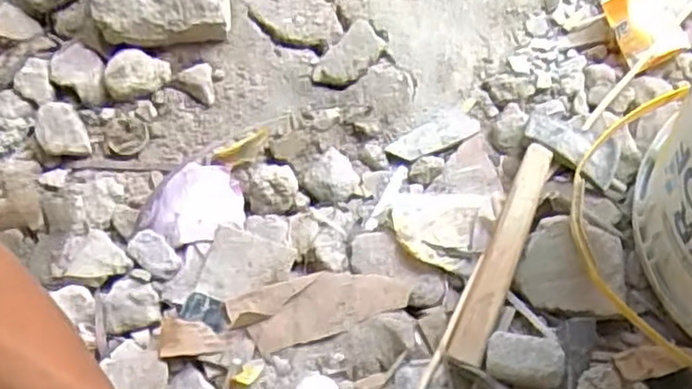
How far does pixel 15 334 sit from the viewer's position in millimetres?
311

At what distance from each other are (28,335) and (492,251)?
0.430 metres

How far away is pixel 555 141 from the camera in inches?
27.27

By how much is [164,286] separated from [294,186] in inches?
6.26

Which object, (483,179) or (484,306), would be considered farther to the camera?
(483,179)

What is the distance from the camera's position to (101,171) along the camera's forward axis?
75.7 centimetres

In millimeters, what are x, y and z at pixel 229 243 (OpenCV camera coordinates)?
(-112, 48, 682)

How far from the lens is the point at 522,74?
0.776m

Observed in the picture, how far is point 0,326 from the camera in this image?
0.310 meters

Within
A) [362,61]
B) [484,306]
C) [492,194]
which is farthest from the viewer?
[362,61]

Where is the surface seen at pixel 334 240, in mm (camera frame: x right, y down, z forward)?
(-11, 45, 694)

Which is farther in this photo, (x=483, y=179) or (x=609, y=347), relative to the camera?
(x=483, y=179)

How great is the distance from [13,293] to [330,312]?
0.356m

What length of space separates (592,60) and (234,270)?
46.2 cm

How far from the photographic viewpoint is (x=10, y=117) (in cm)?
78.0

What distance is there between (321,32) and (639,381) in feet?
1.607

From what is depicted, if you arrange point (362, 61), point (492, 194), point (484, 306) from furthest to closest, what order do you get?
point (362, 61), point (492, 194), point (484, 306)

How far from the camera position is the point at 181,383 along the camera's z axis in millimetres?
642

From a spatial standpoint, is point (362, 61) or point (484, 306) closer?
point (484, 306)

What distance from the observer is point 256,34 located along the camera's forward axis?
0.800 metres

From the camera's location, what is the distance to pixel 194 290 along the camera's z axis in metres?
0.676

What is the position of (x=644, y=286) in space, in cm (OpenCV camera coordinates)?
(28.8, 8.9, 65.7)

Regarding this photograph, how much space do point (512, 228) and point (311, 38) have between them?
0.317 metres
